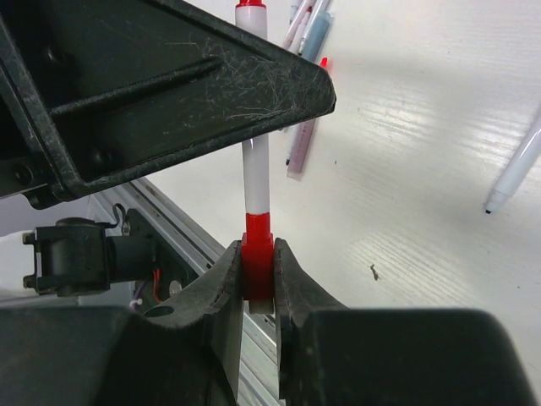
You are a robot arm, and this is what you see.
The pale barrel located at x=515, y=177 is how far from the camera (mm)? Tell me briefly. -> The camera sees the pale barrel located at x=515, y=177 at a depth of 185 millimeters.
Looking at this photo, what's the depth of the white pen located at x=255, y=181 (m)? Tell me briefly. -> In this image, the depth of the white pen located at x=255, y=181 is roughly 0.120 meters.
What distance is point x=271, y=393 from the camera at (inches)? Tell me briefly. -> The distance from the camera to point x=271, y=393 is 12.2 inches.
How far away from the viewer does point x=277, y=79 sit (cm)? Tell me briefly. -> Point x=277, y=79 has a depth from the camera of 10.2 centimeters.
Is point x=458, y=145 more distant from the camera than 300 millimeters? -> No.
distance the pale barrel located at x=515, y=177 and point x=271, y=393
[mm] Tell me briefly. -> The pale barrel located at x=515, y=177 and point x=271, y=393 are 267 millimeters apart.
